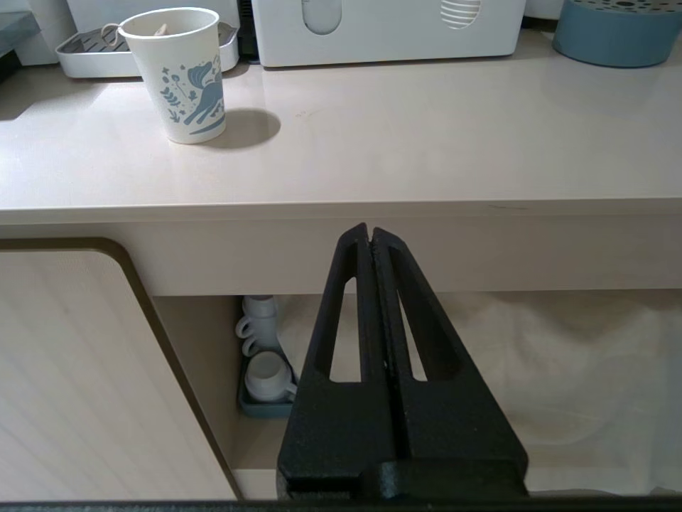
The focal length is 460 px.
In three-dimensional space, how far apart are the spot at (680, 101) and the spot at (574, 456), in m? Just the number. 0.500
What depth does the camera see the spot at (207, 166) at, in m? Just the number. 0.370
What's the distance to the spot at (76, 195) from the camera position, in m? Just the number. 0.347
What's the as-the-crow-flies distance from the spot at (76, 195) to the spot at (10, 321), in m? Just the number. 0.165
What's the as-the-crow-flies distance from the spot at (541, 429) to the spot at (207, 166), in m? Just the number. 0.609
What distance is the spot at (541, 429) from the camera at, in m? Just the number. 0.683
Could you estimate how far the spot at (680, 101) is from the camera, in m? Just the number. 0.437
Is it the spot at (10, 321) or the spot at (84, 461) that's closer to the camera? spot at (10, 321)
